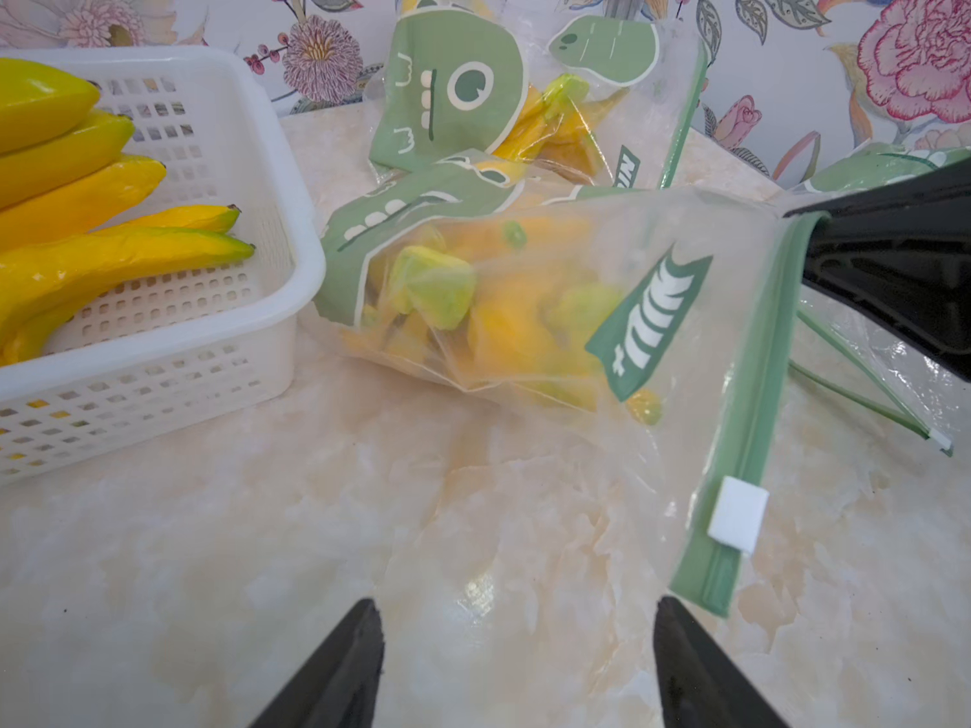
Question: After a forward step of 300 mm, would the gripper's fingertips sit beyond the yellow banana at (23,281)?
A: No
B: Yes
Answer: B

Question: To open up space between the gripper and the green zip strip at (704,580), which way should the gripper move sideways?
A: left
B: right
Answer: A

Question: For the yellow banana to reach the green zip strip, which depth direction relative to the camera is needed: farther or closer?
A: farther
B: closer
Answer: B

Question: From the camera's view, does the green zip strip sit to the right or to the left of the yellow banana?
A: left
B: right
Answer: B

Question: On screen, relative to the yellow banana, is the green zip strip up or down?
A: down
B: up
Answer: A

